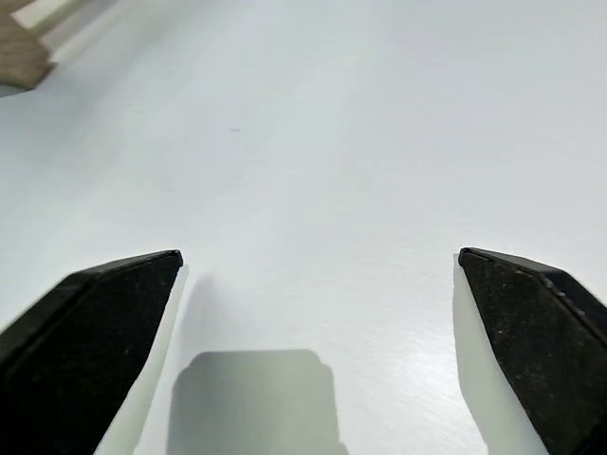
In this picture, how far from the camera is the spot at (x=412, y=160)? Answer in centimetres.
Roughly 12.3 cm.
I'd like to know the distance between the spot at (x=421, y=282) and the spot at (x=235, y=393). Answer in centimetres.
Roughly 7.2 cm.
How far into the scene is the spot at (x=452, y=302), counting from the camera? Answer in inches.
Roughly 3.8 in.
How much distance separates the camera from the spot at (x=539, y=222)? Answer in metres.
Roughly 0.104 m.
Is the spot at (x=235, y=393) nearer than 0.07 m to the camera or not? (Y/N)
N.
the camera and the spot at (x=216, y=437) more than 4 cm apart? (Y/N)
Y.
